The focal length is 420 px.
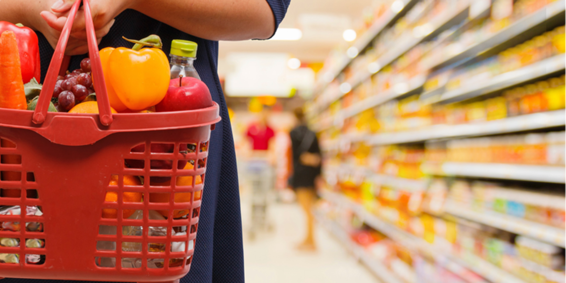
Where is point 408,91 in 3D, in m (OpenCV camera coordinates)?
(1.08, -0.43, 3.60)

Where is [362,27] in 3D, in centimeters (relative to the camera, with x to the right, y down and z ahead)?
(99, -143, 527)

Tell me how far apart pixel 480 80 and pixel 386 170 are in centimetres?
182

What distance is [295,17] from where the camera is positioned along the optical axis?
26.4 ft

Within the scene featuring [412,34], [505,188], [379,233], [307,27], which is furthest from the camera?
[307,27]

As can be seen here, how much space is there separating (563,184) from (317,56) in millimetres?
9109

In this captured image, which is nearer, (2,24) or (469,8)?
(2,24)

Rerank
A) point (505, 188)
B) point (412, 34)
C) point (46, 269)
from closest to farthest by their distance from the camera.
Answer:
point (46, 269) < point (505, 188) < point (412, 34)

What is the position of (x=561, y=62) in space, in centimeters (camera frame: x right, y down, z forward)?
(116, -33, 175)

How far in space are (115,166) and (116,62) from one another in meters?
0.13

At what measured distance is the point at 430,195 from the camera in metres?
3.06

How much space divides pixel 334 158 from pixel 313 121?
3053mm

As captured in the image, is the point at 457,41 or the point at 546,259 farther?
the point at 457,41

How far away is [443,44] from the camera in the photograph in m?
3.00

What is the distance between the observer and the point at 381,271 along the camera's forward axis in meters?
3.87

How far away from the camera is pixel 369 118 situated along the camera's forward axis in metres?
4.94

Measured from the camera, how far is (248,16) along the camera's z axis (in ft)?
2.42

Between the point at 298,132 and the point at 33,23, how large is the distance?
5.37m

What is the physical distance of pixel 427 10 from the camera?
3223 millimetres

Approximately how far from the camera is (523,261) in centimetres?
203

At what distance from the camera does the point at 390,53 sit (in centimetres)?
400

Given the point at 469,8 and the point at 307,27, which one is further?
the point at 307,27

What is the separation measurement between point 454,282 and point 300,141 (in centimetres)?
356
